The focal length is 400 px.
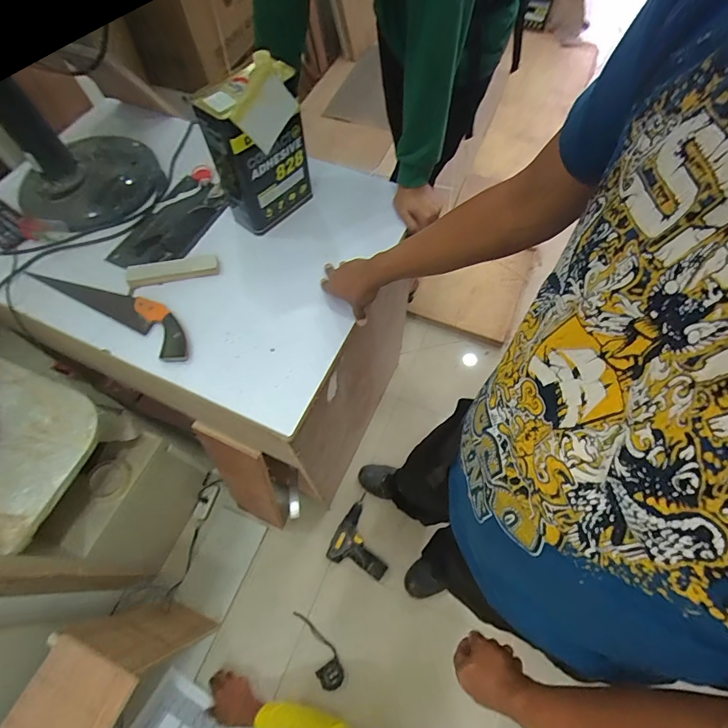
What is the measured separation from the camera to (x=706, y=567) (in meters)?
0.175

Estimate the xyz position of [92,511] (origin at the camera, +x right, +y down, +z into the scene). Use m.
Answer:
(-0.641, 0.349, 0.949)

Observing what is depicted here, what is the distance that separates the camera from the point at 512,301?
174.9 cm

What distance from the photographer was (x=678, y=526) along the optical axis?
0.182 m

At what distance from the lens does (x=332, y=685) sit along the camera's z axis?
1116mm

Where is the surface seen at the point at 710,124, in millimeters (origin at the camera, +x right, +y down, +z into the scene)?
(156, -108, 180)

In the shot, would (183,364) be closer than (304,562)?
Yes

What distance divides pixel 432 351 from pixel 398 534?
0.714 m

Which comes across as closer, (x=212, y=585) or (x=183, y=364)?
(x=183, y=364)

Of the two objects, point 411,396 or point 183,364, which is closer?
point 183,364

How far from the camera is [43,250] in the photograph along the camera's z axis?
0.809m

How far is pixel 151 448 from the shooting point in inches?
40.98

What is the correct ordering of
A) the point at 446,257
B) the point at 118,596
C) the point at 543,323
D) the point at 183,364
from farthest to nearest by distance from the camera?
1. the point at 118,596
2. the point at 183,364
3. the point at 446,257
4. the point at 543,323

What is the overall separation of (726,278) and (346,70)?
2.304 m

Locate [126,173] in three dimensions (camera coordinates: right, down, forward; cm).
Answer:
(-52.5, -42.2, 88.9)

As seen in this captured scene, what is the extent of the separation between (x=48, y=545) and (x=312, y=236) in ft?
2.918

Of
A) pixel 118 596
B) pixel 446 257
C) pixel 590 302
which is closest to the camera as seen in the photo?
pixel 590 302

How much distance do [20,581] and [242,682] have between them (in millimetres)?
637

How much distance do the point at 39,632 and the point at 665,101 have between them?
1.144 m

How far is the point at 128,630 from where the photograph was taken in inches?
35.70

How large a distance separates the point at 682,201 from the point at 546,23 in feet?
8.559

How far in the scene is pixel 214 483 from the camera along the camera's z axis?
4.480ft

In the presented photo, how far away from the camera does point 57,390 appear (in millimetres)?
867
